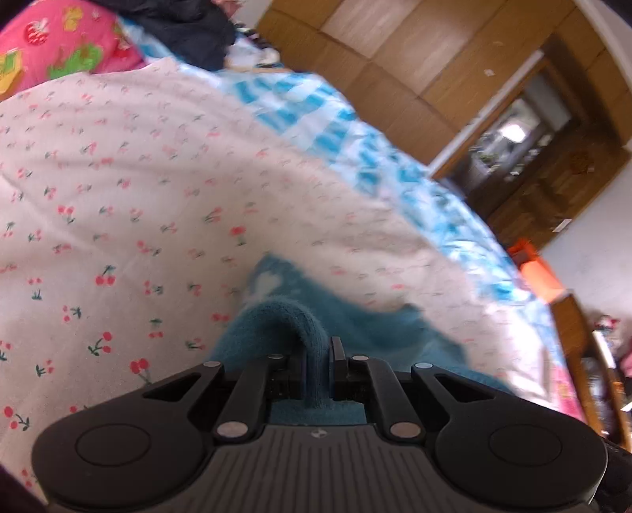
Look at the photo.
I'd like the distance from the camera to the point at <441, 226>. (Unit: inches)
About 24.3 inches from the camera.
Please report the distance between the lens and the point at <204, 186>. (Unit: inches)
That's 9.6 inches.
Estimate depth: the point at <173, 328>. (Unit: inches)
Somewhere near 6.5 inches.
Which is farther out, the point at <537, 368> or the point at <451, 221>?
The more distant is the point at <451, 221>.
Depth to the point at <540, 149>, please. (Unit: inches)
It's about 88.2 inches away.
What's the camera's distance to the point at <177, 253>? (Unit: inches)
Approximately 7.8 inches.
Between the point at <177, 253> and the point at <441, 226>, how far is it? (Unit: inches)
roughly 22.5 inches
